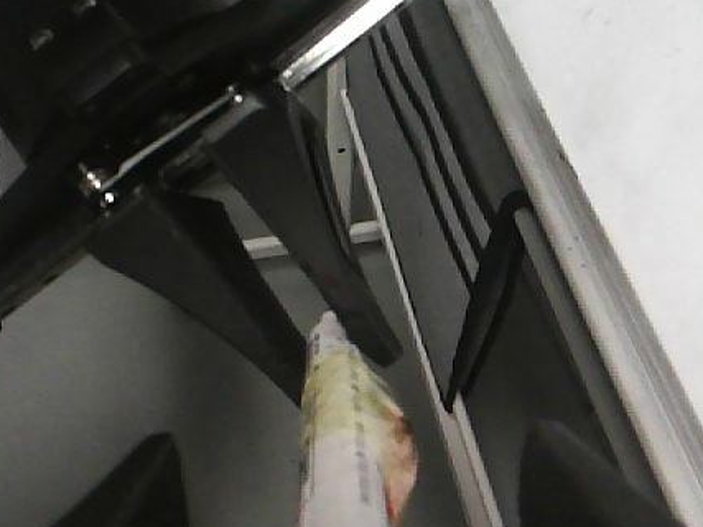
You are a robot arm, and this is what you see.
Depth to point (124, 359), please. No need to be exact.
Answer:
around 50 inches
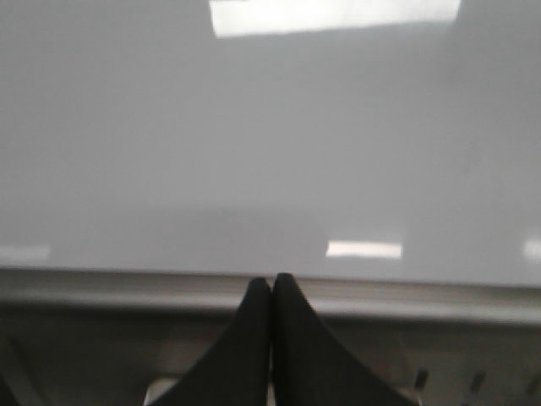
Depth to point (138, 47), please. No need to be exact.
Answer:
around 9 inches
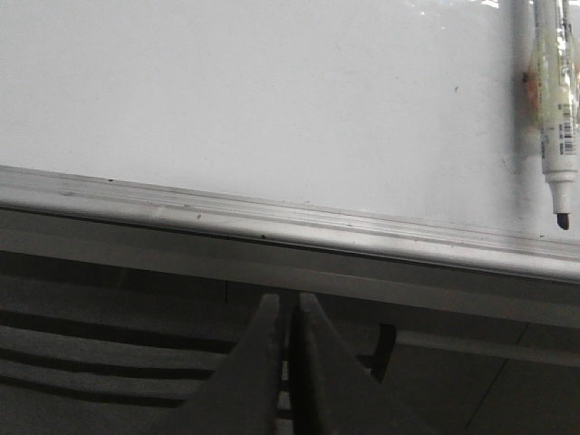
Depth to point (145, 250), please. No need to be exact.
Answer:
around 9 inches
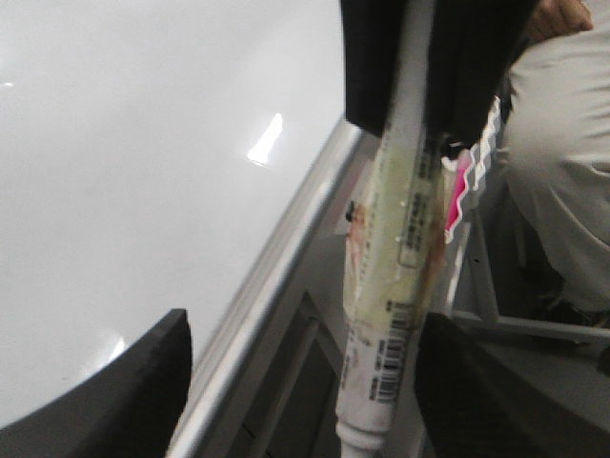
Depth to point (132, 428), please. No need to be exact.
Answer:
around 3 inches
